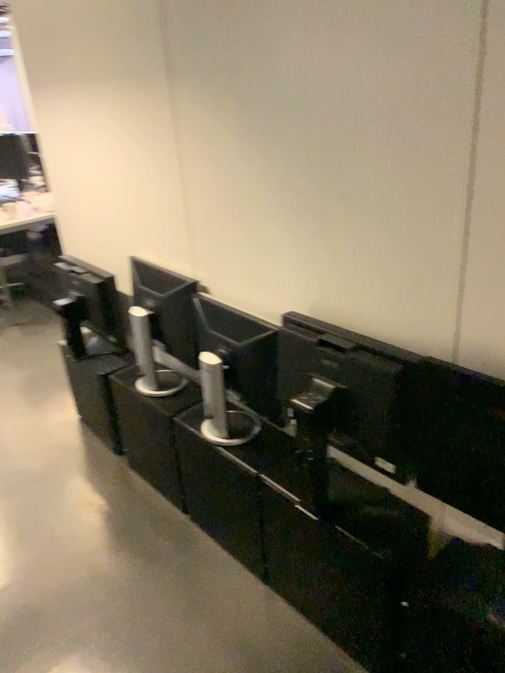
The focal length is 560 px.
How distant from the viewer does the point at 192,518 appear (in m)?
2.17

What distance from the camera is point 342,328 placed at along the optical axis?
4.89ft

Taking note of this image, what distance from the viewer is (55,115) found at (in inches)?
95.5

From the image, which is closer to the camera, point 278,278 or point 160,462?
point 278,278

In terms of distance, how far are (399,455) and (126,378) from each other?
1304 millimetres

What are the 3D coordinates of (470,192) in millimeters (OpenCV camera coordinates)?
(434, -272, 1108)

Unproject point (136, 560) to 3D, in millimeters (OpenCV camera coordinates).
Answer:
(-410, 827, 2006)

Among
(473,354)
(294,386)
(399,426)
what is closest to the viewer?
(473,354)

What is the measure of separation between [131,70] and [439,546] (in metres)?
1.71

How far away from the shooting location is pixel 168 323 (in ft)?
6.66

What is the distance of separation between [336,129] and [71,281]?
6.40 feet

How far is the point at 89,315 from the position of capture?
8.07ft

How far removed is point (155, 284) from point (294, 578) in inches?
44.0

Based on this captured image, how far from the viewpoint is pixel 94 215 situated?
2426 millimetres

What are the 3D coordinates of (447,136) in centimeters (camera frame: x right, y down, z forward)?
(39, -38, 111)

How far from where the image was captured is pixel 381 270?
1348 millimetres

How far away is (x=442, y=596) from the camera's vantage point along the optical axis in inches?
49.8

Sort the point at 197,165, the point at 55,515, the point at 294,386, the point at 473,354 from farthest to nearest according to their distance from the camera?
1. the point at 55,515
2. the point at 197,165
3. the point at 294,386
4. the point at 473,354

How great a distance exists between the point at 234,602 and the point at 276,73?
158 centimetres

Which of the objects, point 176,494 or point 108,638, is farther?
point 176,494

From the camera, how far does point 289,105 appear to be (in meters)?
1.39

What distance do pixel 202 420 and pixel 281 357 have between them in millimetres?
483

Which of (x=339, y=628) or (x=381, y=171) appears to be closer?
(x=381, y=171)
